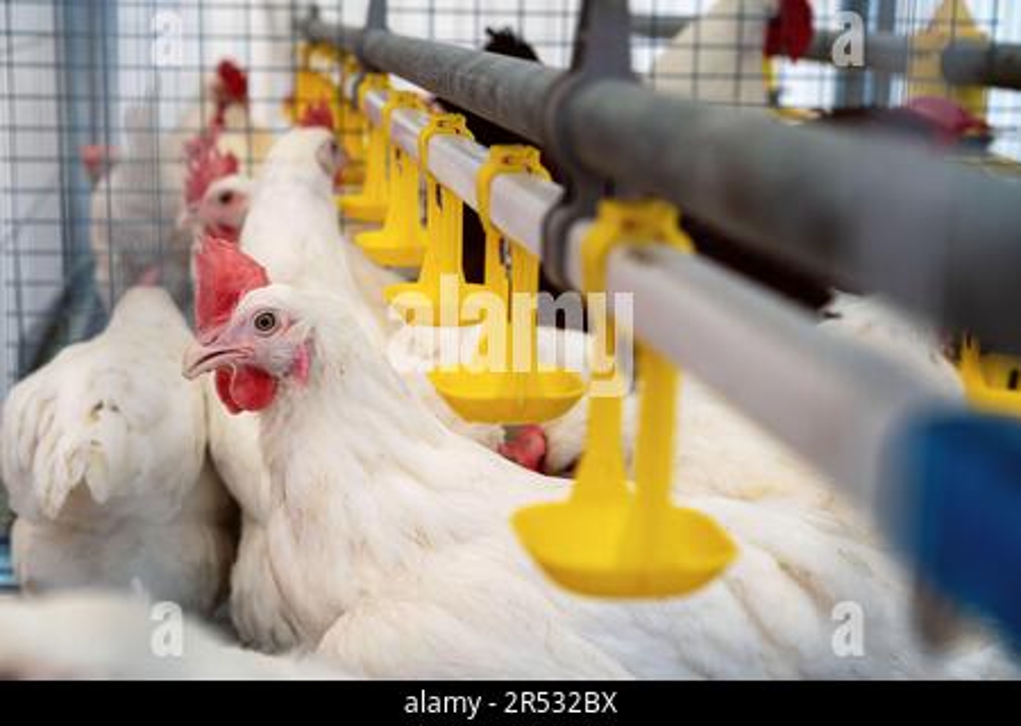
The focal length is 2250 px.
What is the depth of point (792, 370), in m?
0.604
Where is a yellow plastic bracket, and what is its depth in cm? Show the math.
Position in the image: (604, 500)
Endpoints: (627, 595), (631, 205)
Apparent size = sqrt((631 - 627)^2 + (595 - 205)^2) = 390 px
True size: about 12.0 cm
Depth = focal length * true size / apparent size = 2250 * 12.0 / 390 = 69.2 cm
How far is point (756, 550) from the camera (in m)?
1.040
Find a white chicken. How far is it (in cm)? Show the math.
Position in the image: (452, 545)
Endpoints: (187, 368), (942, 668)
Apparent size = sqrt((942 - 187)^2 + (668 - 368)^2) = 812 px
True size: about 38.1 cm
Depth = focal length * true size / apparent size = 2250 * 38.1 / 812 = 105.6 cm
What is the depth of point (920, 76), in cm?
111.2
